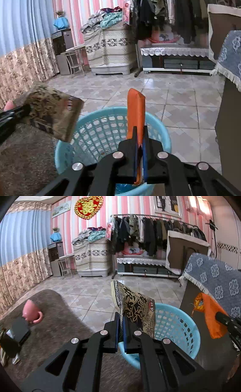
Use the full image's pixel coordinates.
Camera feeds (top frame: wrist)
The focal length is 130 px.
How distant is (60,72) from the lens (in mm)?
2953

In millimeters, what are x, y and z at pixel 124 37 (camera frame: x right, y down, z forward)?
(40, -888, 1784)

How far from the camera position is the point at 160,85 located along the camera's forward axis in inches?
61.24

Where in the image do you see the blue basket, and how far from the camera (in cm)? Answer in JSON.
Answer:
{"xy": [105, 132], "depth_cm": 38.4}

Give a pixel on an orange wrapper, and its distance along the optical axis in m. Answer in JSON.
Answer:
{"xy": [135, 111], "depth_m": 0.128}

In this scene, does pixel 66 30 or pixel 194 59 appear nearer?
pixel 194 59

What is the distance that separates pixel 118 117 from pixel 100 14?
6.892 ft

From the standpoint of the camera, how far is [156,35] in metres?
1.944

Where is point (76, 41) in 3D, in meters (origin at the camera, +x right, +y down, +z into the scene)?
(-1.037, -1.258, 2.665)

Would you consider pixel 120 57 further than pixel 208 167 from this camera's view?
Yes

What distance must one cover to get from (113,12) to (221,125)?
2.091 meters

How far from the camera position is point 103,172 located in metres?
0.063

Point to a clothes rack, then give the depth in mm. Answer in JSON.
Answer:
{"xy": [192, 9], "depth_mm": 1172}

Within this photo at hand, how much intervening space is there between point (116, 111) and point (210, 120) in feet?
2.951

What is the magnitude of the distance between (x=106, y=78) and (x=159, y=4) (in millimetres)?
1347

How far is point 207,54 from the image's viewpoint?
142.5 cm

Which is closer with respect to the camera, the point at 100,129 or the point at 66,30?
the point at 100,129

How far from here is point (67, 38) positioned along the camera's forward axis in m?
2.526

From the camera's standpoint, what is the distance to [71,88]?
1.999 metres

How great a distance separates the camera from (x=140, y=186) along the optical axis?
0.162 metres
